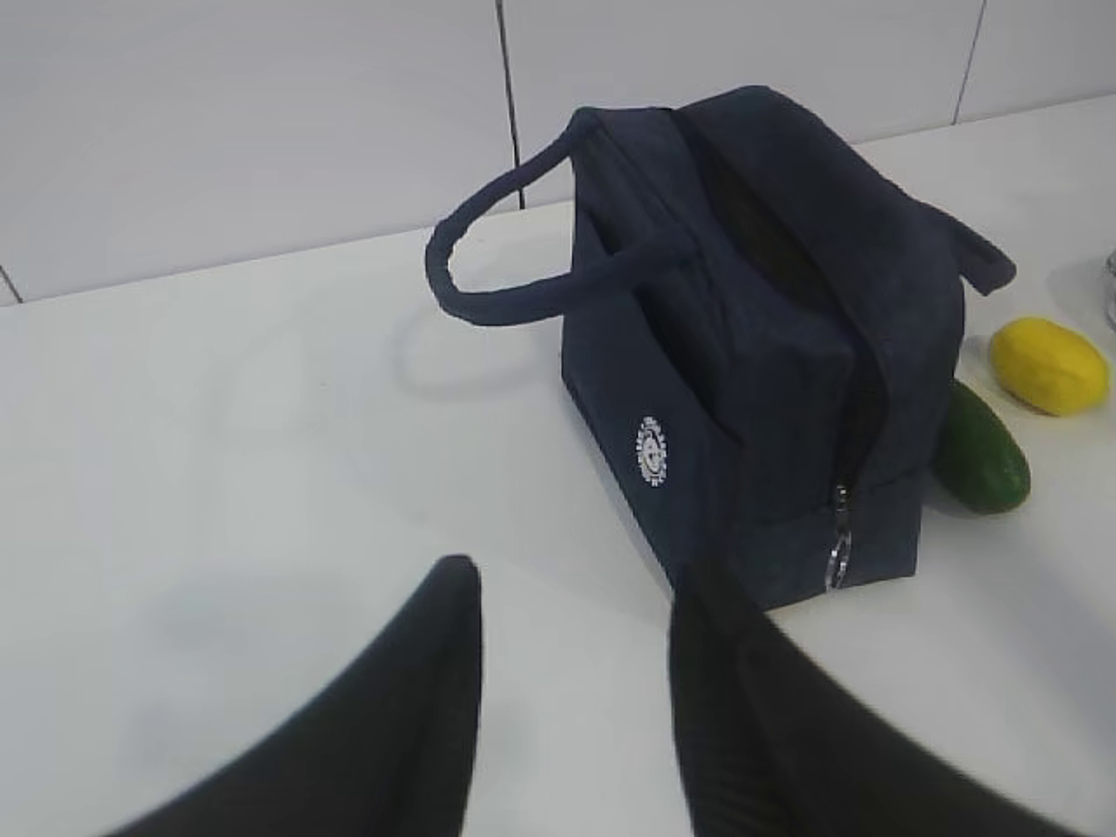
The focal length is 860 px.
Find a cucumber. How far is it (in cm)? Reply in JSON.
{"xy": [980, 457], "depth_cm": 46.7}
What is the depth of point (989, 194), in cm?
70.4
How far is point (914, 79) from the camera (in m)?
0.750
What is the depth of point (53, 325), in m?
0.639
